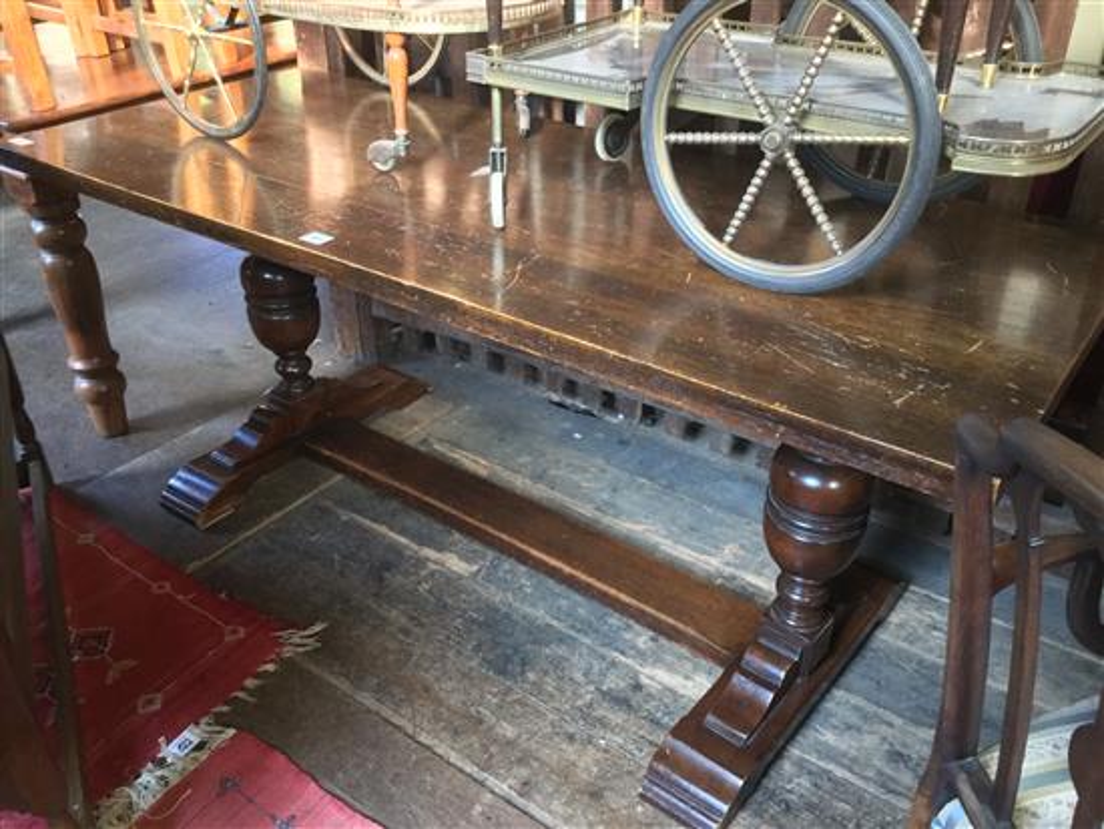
Compute the depth of the turned wood spindle near (x=284, y=320) in camera coordinates. Answer in m. Reply in plain English. Answer: It's roughly 3.55 m from the lens.
i need the depth for the wooden table foot near (x=777, y=643)
Answer in m. Reply in plain English. Answer: Around 2.91 m.
Of the chair leg near (x=962, y=637) and the carved table leg near (x=282, y=402), which lies nearer to the camera? Reply in plain English. Answer: Closer: the chair leg
